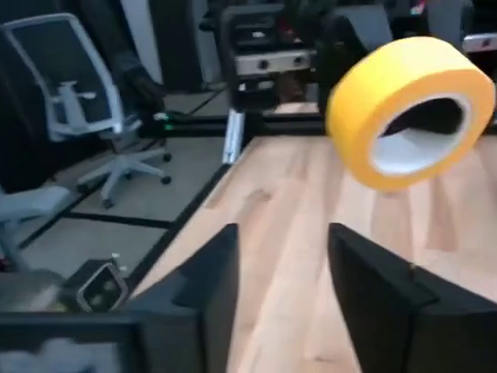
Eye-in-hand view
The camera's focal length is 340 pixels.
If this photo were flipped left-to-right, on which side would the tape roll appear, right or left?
left
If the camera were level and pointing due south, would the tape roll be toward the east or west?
west
